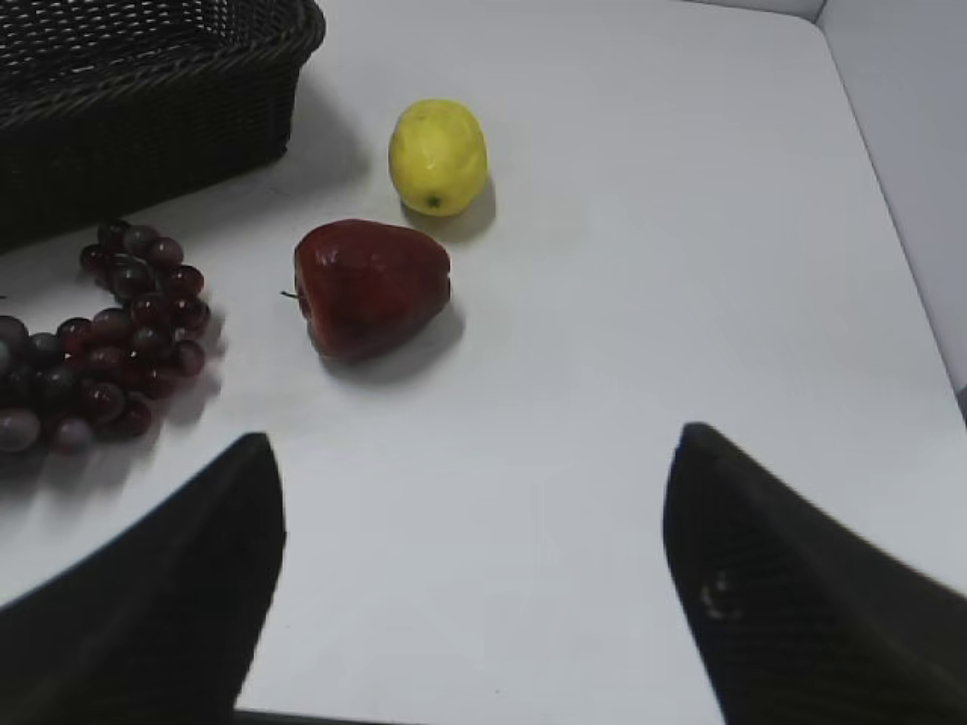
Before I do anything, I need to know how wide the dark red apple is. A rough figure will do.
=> 0.08m
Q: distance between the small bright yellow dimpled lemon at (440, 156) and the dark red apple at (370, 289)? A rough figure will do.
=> 0.11m
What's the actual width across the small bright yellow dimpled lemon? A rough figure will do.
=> 0.06m
